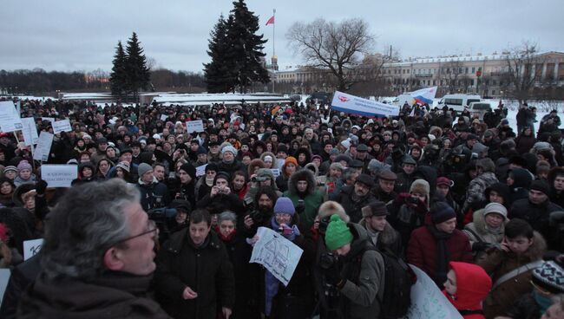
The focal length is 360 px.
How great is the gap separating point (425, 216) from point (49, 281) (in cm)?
327

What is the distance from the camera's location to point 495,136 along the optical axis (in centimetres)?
1074

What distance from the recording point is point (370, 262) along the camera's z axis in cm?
287

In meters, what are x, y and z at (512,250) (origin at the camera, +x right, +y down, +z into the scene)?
(1.85, 0.74, 2.85)

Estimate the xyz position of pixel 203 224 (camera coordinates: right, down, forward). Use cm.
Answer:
(-70, 59, 318)

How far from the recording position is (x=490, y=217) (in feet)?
11.6

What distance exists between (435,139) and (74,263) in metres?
9.25

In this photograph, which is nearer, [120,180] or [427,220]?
[120,180]

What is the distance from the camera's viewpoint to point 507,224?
9.49 feet

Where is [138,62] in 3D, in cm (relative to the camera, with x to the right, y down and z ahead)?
(-1944, -1310, 4806)

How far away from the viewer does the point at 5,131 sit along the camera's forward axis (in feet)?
26.5

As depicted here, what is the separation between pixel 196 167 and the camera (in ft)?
21.9

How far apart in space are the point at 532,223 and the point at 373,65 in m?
47.8

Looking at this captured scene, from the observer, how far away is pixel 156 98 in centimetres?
3291

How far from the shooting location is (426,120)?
17281 millimetres

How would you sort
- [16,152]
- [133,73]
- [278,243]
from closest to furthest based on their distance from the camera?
[278,243]
[16,152]
[133,73]

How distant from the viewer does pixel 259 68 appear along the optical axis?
43.4 m

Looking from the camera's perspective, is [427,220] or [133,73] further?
[133,73]

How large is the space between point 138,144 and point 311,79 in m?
62.4

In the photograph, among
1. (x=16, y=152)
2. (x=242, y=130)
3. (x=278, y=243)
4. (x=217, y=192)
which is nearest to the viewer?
(x=278, y=243)

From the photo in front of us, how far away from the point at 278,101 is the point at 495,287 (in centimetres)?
3407

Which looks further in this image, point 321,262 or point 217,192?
point 217,192

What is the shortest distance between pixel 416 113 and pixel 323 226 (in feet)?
64.6
